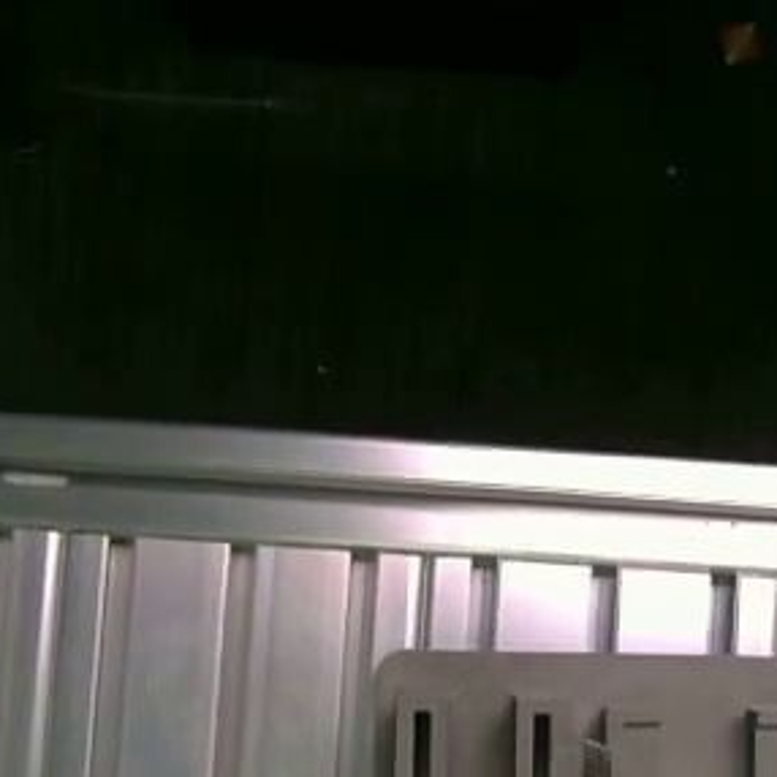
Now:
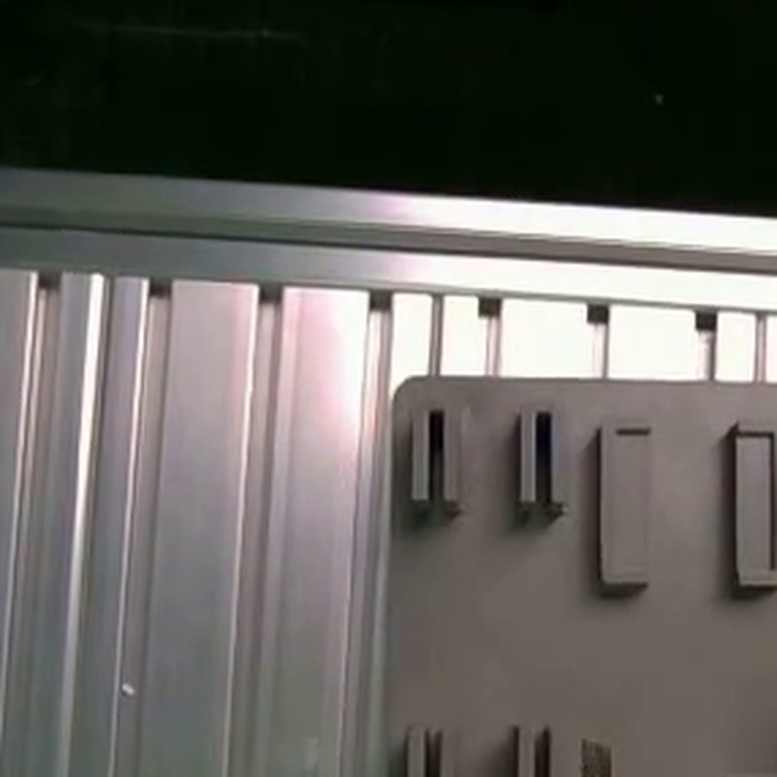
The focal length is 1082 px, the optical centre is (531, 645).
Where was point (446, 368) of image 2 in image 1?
[436, 635]
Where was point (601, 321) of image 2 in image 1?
[608, 577]
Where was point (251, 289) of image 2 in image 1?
[221, 546]
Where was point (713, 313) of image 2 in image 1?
[731, 574]
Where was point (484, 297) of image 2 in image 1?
[479, 557]
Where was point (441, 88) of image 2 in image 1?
[449, 158]
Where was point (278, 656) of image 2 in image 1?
out of view
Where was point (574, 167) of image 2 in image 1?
[585, 241]
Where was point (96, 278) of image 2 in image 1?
[51, 534]
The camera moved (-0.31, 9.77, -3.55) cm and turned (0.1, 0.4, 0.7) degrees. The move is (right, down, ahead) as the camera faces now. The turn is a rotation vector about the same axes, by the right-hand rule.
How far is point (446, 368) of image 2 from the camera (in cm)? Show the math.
Same point in image 1: (436, 635)
Lens distortion: small
Corrected for the turn = (436, 635) rotated by (-0.1, -0.4, -0.7) degrees = (428, 638)
Parallax in y = 638 - 368 = 270 px
Pixels from centre = 638 - 645 = -7 px
Depth = (focal length * move down - pixels from centre * move ahead) / parallax = (1082 * 9.77 - (-7) * (-3.55)) / 270 = (10571.14 - 24.85) / 270 = 10546.29 / 270 = 39.1 cm
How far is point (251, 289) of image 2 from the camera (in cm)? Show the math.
Same point in image 1: (221, 546)
Lens distortion: small
Corrected for the turn = (221, 546) rotated by (-0.1, -0.4, -0.7) degrees = (212, 552)
Parallax in y = 552 - 289 = 263 px
Pixels from centre = 552 - 645 = -93 px
Depth = (focal length * move down - pixels from centre * move ahead) / parallax = (1082 * 9.77 - (-93) * (-3.55)) / 263 = (10571.14 - 330.15) / 263 = 10240.99 / 263 = 38.9 cm
